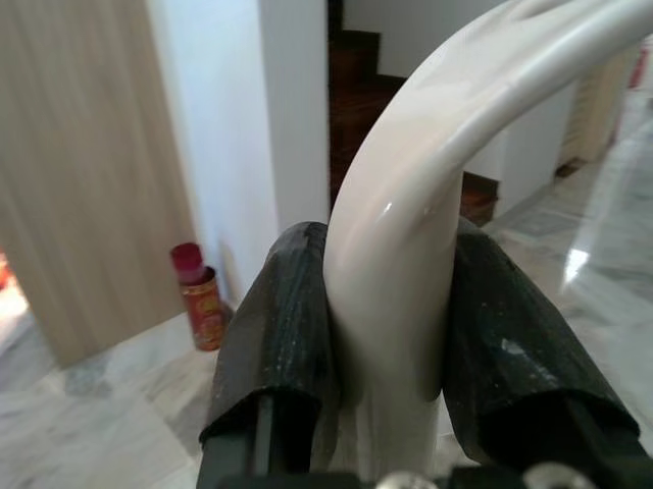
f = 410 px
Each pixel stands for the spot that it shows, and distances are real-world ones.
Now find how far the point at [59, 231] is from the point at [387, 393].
They're about 108.3 centimetres apart.

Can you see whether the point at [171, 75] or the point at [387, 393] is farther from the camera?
The point at [171, 75] is the more distant one.

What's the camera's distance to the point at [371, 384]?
About 6.8 centimetres.

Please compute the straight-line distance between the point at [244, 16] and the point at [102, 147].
I'd say 47.6 centimetres.

